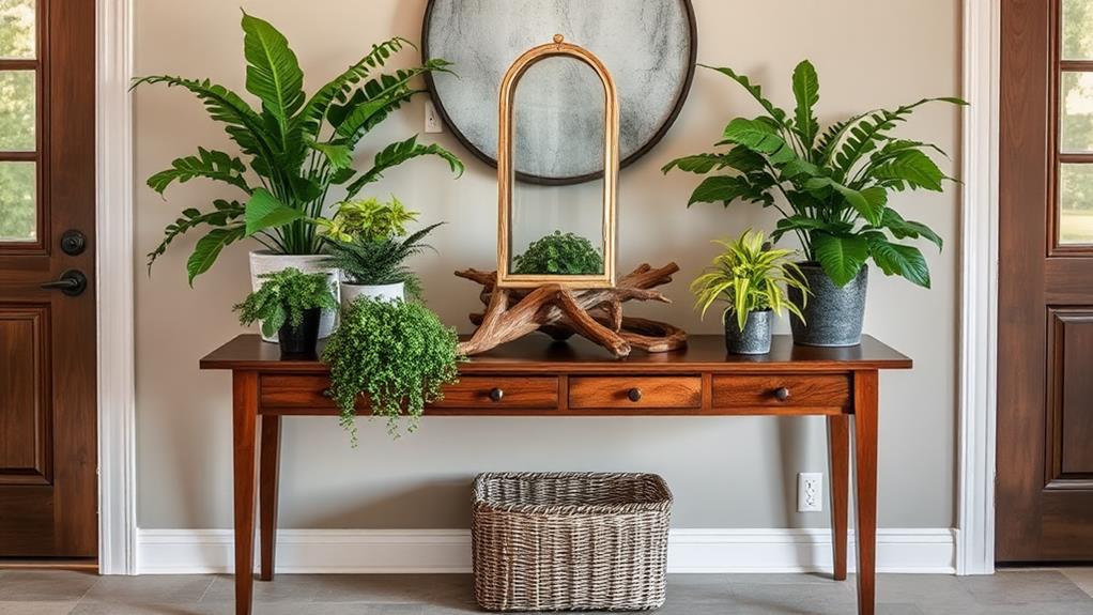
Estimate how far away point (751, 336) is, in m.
3.012
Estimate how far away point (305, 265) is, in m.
3.088
